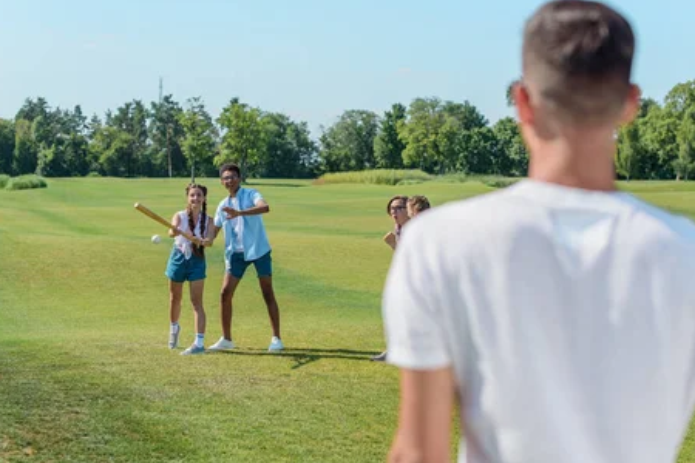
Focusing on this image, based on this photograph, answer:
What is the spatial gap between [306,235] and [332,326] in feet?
52.5

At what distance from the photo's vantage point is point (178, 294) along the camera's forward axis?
39.5ft

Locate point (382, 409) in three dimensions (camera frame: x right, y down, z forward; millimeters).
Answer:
(299, 1537, 8411)

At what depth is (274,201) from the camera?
4969 cm

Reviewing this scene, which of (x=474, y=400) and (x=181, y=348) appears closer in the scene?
(x=474, y=400)

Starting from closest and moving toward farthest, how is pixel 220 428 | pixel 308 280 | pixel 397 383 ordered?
pixel 220 428 → pixel 397 383 → pixel 308 280

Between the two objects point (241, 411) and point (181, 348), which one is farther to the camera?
point (181, 348)

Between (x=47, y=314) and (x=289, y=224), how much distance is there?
20.6 metres

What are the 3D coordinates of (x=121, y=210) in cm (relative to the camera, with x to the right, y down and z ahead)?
(-967, -89, 4187)

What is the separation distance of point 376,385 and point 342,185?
195 feet

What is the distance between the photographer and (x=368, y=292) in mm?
19306

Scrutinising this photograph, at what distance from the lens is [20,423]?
760cm

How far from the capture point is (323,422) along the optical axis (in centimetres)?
792

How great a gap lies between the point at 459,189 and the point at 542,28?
49620mm

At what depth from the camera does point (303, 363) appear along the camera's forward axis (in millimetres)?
10590

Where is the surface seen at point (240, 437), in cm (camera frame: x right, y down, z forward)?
(-81, 156, 739)

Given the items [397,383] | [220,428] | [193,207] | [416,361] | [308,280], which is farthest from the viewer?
[308,280]

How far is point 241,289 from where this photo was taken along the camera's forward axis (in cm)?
1926

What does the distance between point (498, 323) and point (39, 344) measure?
433 inches

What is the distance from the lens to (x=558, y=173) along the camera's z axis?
1820mm

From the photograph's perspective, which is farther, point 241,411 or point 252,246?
point 252,246

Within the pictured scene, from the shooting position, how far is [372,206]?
44.9 meters

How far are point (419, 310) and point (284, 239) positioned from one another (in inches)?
1032
